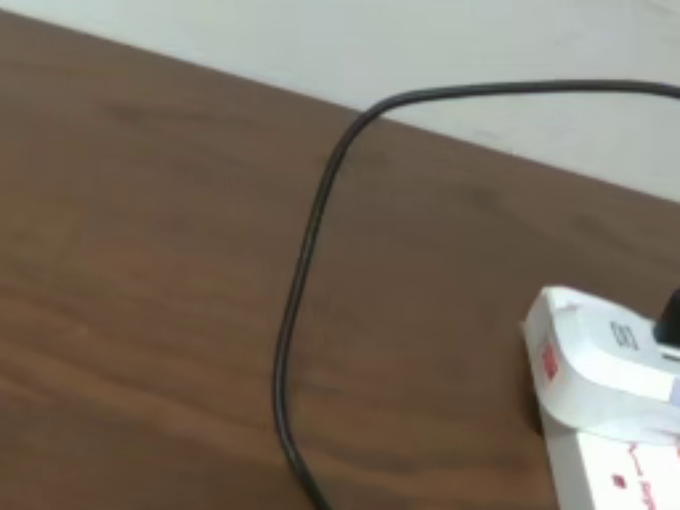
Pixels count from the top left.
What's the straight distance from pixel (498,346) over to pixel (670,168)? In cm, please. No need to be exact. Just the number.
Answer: 28
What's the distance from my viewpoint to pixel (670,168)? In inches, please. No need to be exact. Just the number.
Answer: 25
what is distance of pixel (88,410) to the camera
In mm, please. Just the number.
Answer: 316
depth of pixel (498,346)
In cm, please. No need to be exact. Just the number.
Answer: 43
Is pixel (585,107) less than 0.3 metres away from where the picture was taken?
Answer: No.
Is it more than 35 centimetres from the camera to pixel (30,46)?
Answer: Yes.
